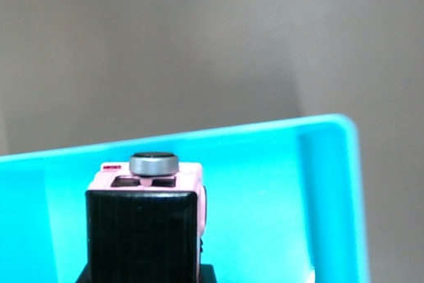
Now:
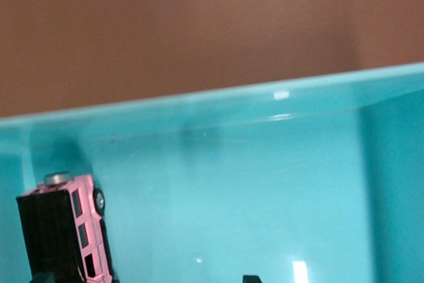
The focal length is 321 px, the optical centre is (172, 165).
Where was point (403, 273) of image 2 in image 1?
[331, 265]
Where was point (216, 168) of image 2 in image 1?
hidden
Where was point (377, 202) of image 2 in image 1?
[315, 208]
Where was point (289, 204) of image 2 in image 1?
[246, 210]
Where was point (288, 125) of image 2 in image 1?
[244, 147]
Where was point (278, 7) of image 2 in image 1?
[235, 54]
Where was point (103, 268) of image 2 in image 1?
hidden
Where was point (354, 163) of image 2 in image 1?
[297, 177]
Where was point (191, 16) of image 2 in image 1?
[168, 63]
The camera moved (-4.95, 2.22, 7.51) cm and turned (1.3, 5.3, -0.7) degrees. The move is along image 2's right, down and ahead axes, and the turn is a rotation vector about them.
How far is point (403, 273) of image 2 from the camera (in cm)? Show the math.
Same point in image 1: (331, 265)
Lens distortion: small
With the camera's turn undone = (331, 265) rotated by (-1.3, -5.3, 0.7) degrees = (295, 271)
Disparity in x = 295 - 403 = -108 px
Pixels from centre = 295 - 172 = 123 px
Depth = (focal length * move right - pixels from centre * move ahead) / disparity = (321 * (-4.95) - 123 * 7.51) / (-108) = (-1588.95 - 923.73) / (-108) = -2512.68 / (-108) = 23.3 cm
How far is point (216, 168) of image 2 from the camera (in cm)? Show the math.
Same point in image 1: hidden, so can't triangulate
Estimated depth ≈ 26.5 cm
